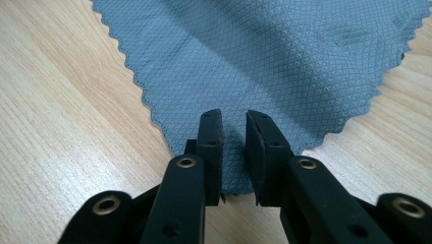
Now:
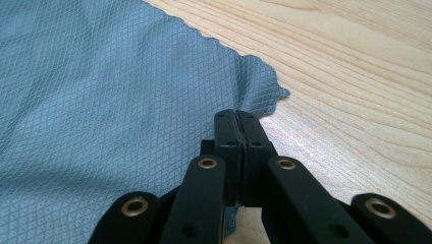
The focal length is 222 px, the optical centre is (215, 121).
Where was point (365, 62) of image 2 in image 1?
out of view
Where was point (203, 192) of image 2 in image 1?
on the gripper
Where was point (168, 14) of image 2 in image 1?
out of view
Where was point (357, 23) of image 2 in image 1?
out of view
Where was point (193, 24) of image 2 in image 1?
out of view
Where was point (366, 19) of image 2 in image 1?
out of view
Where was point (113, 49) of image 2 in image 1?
out of view
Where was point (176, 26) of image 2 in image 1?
out of view
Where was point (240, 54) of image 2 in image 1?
out of view
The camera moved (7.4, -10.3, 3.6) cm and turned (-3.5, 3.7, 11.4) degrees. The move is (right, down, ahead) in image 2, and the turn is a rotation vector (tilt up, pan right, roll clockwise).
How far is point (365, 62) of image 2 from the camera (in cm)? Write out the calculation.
Same point in image 1: out of view, so can't triangulate
Estimated depth ≈ 13.0 cm
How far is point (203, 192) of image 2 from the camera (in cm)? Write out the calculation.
Same point in image 1: it moves with the camera, so can't triangulate
Estimated depth ≈ 5.8 cm
